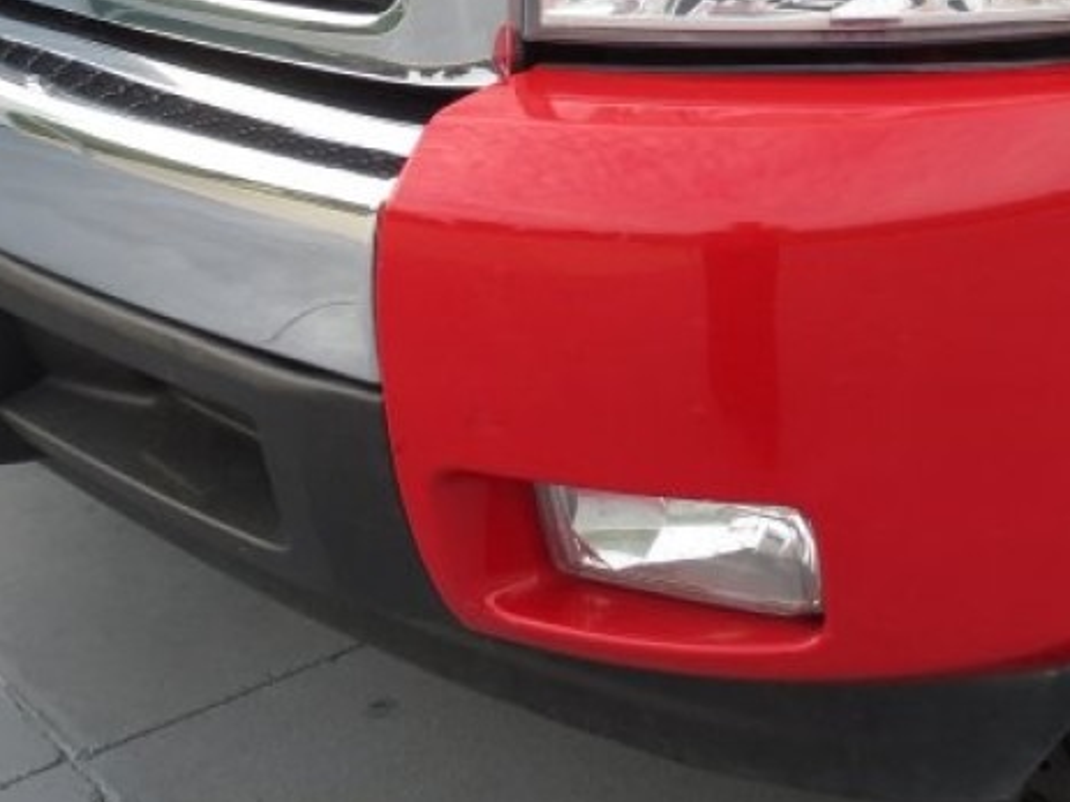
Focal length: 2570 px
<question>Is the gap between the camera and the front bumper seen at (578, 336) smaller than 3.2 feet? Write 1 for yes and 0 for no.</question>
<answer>0</answer>
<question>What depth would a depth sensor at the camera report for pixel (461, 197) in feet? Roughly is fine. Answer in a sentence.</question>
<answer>The picture puts pixel (461, 197) at a depth of 6 feet.</answer>
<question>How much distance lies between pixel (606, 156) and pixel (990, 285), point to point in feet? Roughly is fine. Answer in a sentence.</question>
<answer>As the crow flies, pixel (606, 156) to pixel (990, 285) is 1 foot.</answer>
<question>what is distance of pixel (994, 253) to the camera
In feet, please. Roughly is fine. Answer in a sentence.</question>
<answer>From the lens, pixel (994, 253) is about 6 feet away.</answer>
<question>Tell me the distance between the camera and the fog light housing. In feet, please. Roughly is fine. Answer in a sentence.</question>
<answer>The distance from the camera to the fog light housing is 6 feet.</answer>
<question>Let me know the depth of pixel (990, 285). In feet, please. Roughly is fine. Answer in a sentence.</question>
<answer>The depth at pixel (990, 285) is 6 feet.</answer>
